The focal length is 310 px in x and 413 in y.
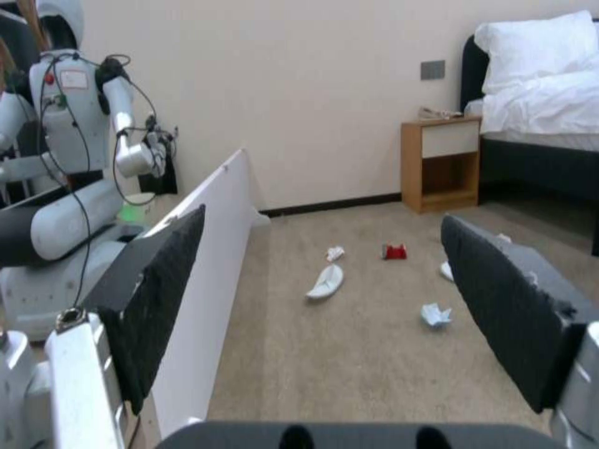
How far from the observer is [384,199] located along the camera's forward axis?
2.303m

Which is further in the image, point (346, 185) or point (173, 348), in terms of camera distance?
point (346, 185)

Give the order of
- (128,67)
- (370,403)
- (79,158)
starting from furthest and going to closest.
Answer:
(128,67) → (79,158) → (370,403)

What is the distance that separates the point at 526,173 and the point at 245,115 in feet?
5.570

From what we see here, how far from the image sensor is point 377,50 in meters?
2.078

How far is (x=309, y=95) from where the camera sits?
210.3cm

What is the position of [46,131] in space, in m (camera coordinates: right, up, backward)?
(-1.064, 0.294, -1.270)

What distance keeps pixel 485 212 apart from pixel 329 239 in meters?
1.008

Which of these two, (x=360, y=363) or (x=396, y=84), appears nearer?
(x=360, y=363)

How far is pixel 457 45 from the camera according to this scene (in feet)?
6.930

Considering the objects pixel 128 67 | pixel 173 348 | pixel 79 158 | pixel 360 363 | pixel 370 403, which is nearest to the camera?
pixel 173 348

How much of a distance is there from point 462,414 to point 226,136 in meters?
1.834

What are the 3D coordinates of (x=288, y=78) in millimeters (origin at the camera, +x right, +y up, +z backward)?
(-74, 740, -2067)

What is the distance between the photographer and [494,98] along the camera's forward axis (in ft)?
5.932

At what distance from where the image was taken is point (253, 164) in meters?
2.172

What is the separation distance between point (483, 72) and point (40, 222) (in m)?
2.446

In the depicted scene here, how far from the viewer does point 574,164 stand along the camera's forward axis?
134.9cm

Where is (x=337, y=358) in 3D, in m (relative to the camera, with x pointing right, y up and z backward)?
(0.118, -0.308, -0.932)

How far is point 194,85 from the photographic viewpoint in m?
2.029

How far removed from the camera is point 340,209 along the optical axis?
7.473ft

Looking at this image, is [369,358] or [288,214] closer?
[369,358]

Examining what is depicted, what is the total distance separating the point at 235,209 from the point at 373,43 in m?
1.318

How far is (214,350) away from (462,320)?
0.812 meters
